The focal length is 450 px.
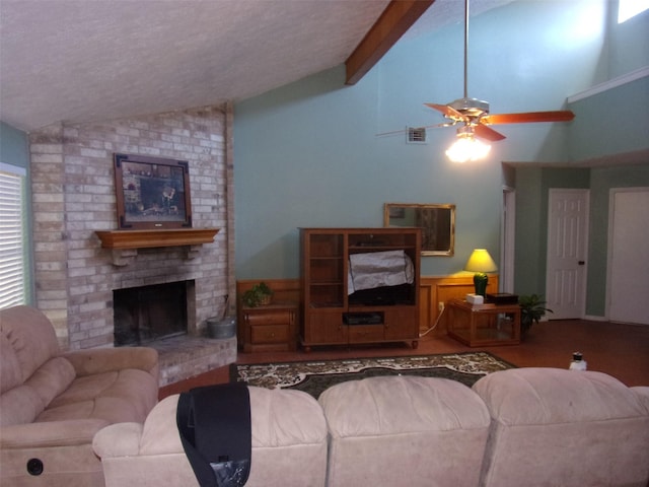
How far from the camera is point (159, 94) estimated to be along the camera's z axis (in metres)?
3.71

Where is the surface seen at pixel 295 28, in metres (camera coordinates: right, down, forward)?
(-0.23, -1.71, 3.57)

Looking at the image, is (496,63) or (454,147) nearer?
(454,147)

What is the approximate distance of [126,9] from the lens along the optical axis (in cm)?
211

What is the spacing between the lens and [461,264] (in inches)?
223

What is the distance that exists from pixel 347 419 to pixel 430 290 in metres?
4.53

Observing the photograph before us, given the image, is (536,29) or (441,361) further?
(536,29)

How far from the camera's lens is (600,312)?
21.2ft

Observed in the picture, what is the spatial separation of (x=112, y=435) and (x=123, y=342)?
3.28m

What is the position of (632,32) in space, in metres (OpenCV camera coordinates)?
(3.81, -2.61, 5.55)

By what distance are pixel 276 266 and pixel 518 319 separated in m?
2.88

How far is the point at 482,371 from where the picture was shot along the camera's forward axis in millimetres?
4262

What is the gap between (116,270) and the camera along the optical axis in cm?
389

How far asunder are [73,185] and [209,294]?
175 cm

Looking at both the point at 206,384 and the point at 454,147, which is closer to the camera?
the point at 454,147

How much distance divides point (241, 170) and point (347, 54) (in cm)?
172

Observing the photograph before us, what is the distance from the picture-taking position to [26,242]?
324cm

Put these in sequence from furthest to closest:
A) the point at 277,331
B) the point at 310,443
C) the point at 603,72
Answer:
the point at 603,72, the point at 277,331, the point at 310,443

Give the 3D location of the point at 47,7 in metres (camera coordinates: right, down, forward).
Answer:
(-1.11, -0.95, 1.80)

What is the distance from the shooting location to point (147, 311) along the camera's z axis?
4.39 meters

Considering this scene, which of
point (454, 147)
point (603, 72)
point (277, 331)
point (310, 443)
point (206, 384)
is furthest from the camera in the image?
point (603, 72)

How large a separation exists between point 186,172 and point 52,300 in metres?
1.66

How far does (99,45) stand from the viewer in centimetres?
238
